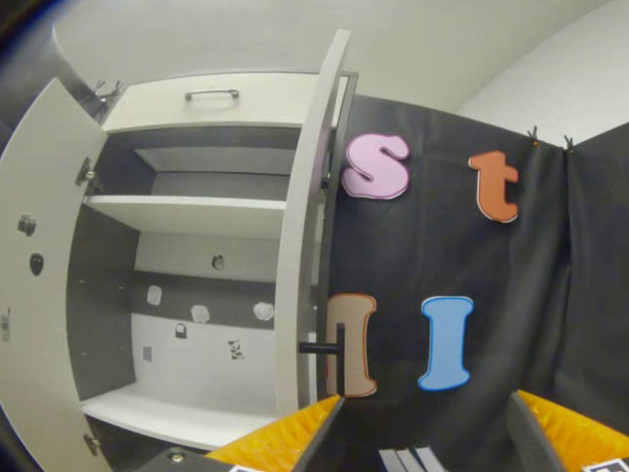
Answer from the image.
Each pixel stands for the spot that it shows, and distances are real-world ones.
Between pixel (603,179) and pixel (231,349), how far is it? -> 119.7 cm
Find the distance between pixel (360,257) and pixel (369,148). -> 37.9 cm
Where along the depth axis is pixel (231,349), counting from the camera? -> 75.1 cm
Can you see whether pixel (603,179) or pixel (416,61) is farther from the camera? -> Pixel (416,61)
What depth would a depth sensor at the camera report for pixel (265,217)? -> 59.1 cm
